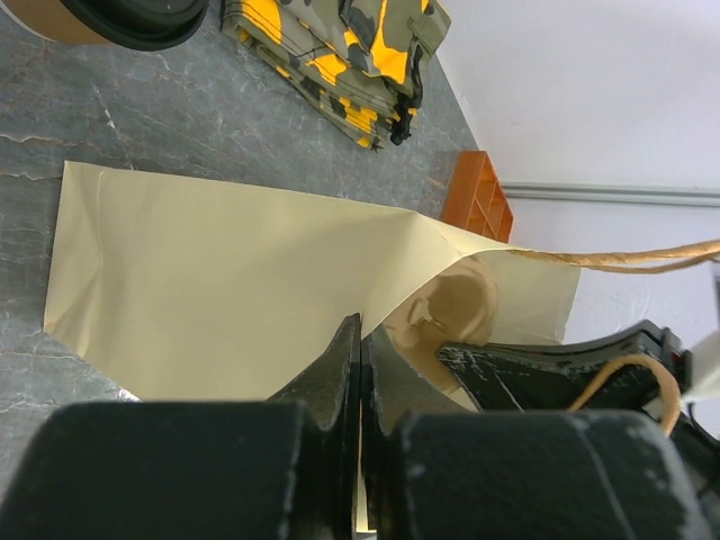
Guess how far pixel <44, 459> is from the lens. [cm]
3.1 cm.

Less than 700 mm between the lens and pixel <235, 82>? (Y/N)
Y.

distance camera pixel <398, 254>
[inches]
5.9 in.

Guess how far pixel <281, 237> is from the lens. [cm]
18.4 cm.

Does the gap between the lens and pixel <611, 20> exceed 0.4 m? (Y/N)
Y.

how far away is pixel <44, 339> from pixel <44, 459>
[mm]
309 mm.

